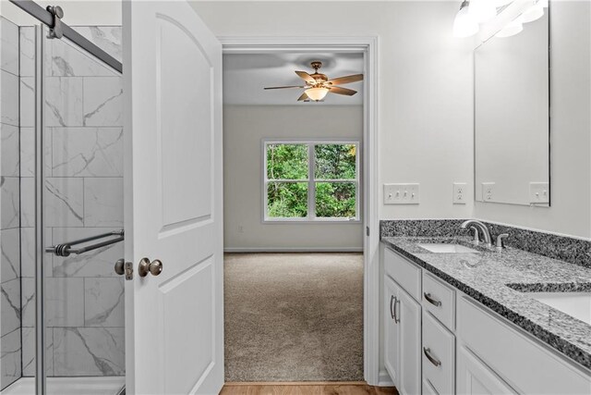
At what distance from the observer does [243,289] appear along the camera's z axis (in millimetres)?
4207

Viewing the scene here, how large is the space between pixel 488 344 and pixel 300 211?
5825 millimetres

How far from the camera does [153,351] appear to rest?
1374 mm

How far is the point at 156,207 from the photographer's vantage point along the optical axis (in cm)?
138

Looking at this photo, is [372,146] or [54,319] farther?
[372,146]

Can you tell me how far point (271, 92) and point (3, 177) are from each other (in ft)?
14.6

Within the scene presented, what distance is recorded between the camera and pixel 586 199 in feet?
4.63

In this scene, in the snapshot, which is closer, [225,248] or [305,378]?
[305,378]

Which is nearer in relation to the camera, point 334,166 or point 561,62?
point 561,62

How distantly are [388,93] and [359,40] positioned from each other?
1.12 feet

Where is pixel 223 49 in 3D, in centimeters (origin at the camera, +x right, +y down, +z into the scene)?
(-41, -85, 216)

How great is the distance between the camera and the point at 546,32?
1.63 meters

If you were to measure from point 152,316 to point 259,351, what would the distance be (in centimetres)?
139

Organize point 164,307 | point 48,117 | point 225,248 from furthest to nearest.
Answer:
point 225,248
point 48,117
point 164,307

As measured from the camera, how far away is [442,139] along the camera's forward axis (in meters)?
2.20

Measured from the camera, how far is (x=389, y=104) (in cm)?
217

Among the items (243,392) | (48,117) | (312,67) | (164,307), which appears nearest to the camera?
(164,307)

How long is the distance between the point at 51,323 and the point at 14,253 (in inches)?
14.8

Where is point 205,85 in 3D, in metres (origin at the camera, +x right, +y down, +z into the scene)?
(-0.45, -0.55, 1.86)

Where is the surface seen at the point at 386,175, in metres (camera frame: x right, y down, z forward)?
(0.53, -0.13, 2.18)

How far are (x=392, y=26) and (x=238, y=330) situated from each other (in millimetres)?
2391

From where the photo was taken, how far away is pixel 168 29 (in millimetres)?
1488

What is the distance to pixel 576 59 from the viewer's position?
1467 mm
